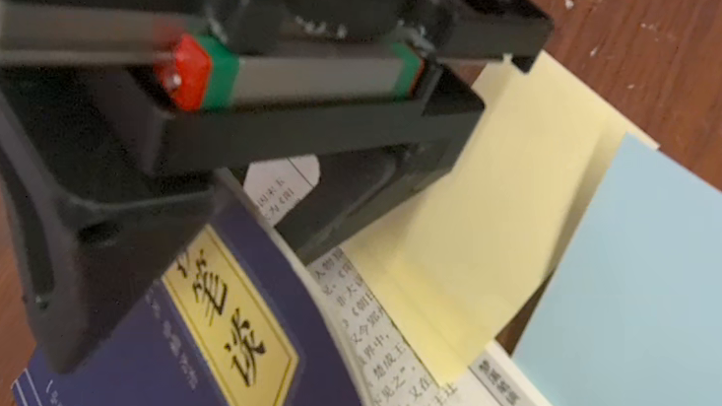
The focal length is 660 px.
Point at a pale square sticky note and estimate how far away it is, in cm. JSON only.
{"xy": [460, 252], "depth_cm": 19.0}
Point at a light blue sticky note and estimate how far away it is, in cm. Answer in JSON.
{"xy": [690, 318], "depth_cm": 16.1}
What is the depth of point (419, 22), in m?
0.117
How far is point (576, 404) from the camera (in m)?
0.165
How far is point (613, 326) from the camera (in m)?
0.167
